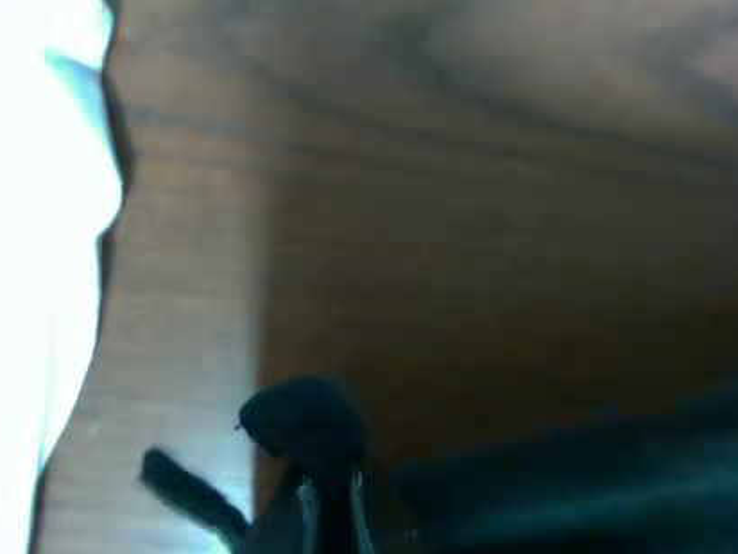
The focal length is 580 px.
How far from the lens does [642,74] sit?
0.252 m

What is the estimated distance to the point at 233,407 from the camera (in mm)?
245

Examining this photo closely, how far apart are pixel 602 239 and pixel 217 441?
0.608 ft

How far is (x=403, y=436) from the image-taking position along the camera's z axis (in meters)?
0.249

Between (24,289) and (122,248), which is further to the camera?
(122,248)

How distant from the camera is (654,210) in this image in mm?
254

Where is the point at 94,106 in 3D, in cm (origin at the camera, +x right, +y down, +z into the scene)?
(-10.7, -6.6, 21.9)

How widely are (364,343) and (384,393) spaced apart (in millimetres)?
23

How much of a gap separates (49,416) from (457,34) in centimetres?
23.2

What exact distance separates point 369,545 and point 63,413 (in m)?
0.215

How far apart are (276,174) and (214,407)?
0.336ft

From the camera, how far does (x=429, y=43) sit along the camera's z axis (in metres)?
0.246

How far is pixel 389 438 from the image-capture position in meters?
0.249

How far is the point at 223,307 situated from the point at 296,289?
0.032 metres

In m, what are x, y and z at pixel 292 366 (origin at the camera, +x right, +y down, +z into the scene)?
(-0.033, 0.038, 0.246)

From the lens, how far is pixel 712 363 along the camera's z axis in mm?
257

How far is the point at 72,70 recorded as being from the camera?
0.209m

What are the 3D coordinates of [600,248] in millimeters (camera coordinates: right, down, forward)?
(98, -12, 253)

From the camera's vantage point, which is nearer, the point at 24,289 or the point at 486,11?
the point at 24,289

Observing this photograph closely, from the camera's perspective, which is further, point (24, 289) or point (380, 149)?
point (380, 149)

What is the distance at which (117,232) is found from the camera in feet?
0.789
